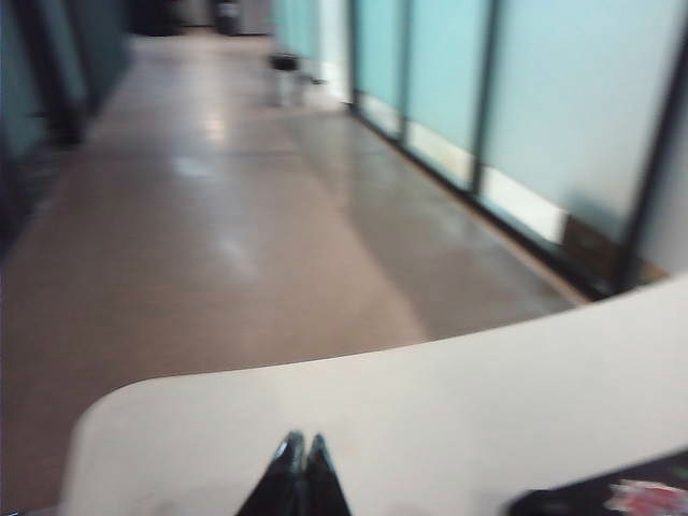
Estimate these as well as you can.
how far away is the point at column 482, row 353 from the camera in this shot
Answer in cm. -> 45.2 cm
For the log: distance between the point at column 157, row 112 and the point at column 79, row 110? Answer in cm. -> 81.7 cm
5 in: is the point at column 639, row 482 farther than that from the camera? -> yes
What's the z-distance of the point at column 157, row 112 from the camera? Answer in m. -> 3.858 m
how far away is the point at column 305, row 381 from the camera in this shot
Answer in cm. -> 40.9 cm
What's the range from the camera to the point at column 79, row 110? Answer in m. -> 3.093 m
